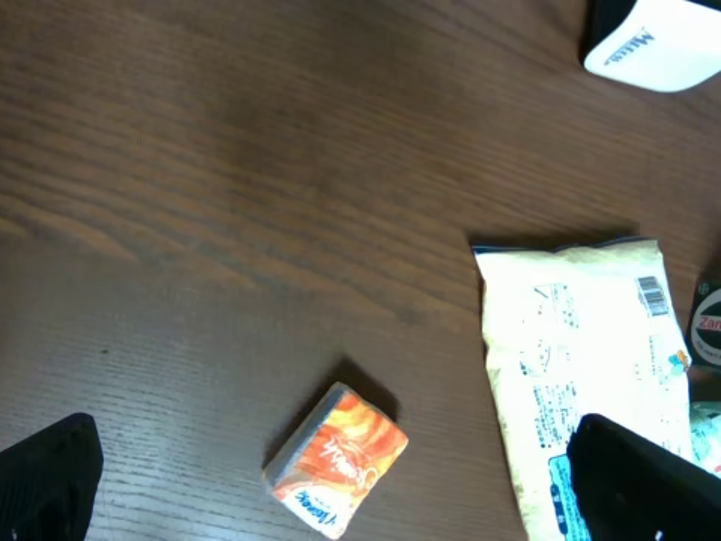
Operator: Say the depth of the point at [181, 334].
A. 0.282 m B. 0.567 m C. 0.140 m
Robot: A. 0.282 m
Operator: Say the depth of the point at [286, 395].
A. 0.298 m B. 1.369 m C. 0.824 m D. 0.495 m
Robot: A. 0.298 m
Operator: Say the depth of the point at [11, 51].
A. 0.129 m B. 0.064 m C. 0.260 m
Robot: C. 0.260 m
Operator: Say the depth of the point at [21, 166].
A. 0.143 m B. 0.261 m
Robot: B. 0.261 m
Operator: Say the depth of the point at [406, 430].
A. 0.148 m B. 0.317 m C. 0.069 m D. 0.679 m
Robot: B. 0.317 m
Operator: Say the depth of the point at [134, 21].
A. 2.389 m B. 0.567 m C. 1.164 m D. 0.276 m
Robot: D. 0.276 m
